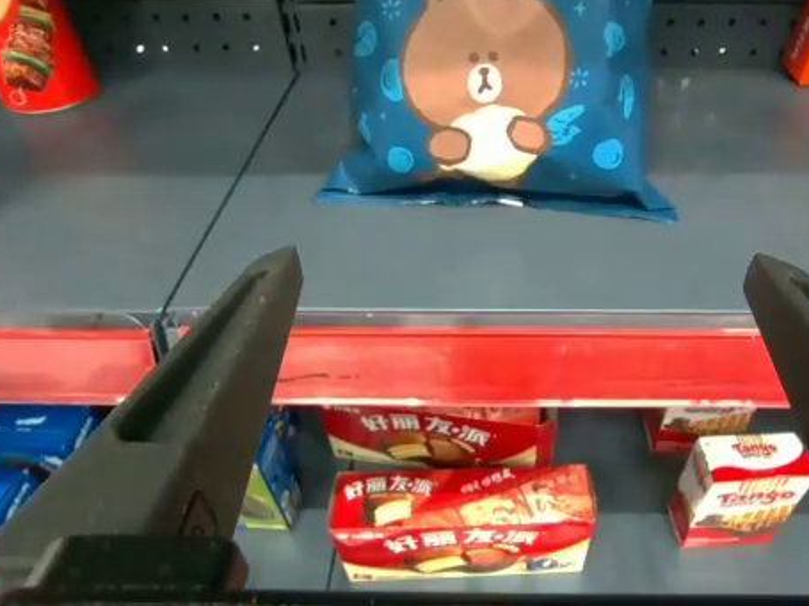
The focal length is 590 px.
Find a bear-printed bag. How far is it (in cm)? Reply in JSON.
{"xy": [502, 63], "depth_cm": 26.6}
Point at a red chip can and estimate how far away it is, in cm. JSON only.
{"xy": [0, 0], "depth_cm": 37.9}
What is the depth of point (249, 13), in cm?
44.5
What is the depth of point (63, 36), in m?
0.412
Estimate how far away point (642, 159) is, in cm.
29.8
